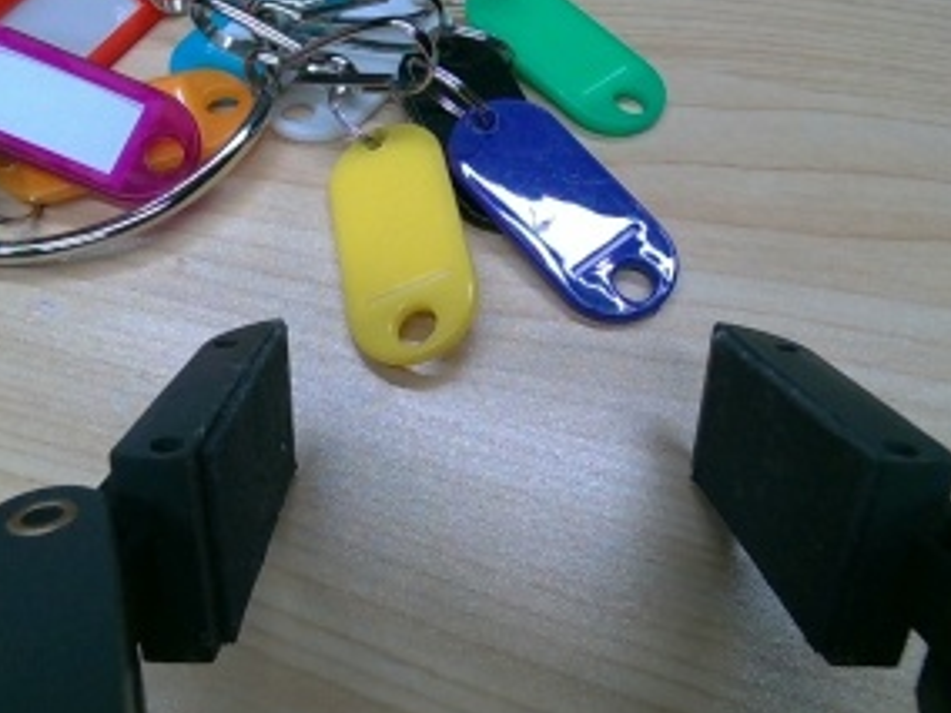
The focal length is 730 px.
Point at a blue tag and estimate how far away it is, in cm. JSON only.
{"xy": [560, 209], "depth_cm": 12.3}
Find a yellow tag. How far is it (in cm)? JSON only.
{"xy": [400, 242], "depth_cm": 11.8}
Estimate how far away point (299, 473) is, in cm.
10.8
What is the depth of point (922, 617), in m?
0.064
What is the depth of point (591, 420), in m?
0.113
